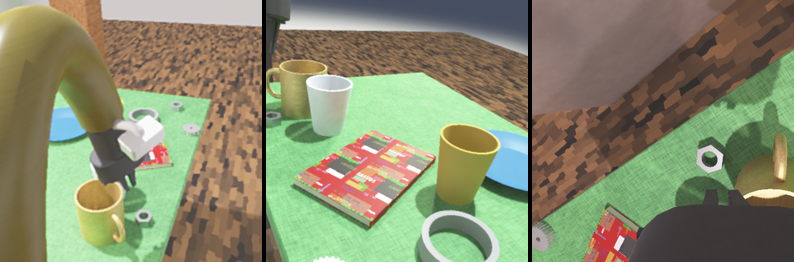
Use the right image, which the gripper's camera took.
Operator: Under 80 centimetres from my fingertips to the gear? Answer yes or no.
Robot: yes
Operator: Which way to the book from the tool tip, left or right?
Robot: left
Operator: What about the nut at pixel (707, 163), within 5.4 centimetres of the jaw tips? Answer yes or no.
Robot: no
